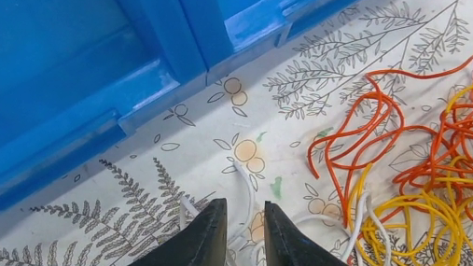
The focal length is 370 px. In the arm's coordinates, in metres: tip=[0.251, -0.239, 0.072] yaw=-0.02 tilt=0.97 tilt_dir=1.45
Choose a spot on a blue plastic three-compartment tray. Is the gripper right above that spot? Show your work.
Blue plastic three-compartment tray: pixel (86, 35)
Going straight down, the gripper lands at: (232, 207)
Gap right in the picture ≈ -0.079 m
Gap up in the picture ≈ 0.090 m
Picture right, in the arm's axes = (cos(yaw), sin(yaw)) = (cos(-0.02), sin(-0.02)) = (1.000, -0.020)
Picture up, in the arm's axes = (-sin(yaw), cos(yaw)) = (0.020, 1.000)
Move = gap right × picture right + gap up × picture up = -0.079 × (1.000, -0.020) + 0.090 × (0.020, 1.000) = (-0.077, 0.092) m
Target = tip + move = (0.251, -0.239) + (-0.077, 0.092) = (0.174, -0.147) m
Length of the move = √((-0.077)² + 0.092²) = 0.120 m
Lined up (within 0.02 m)? 0.120 ≥ 0.02, so no
